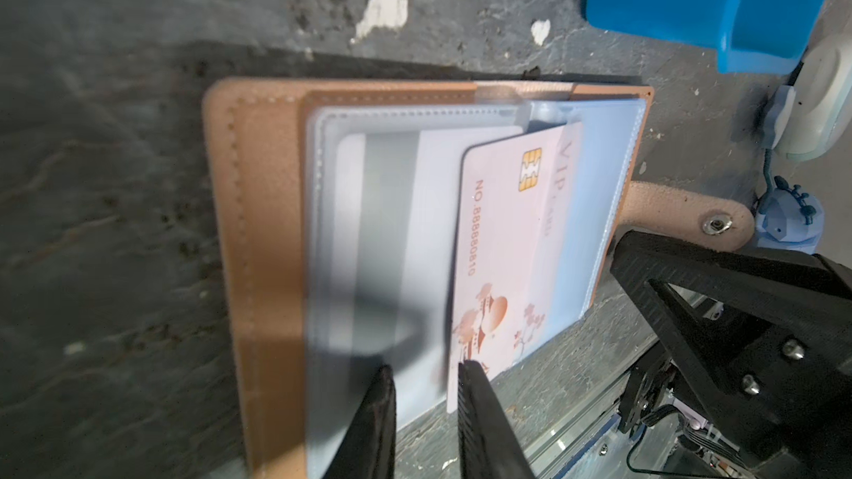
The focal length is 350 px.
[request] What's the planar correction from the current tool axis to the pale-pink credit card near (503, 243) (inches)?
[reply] Right by 1 in, up by 1 in.
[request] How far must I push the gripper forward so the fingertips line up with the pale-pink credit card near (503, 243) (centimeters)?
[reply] 3 cm.
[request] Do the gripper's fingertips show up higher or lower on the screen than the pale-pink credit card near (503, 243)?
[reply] Lower.
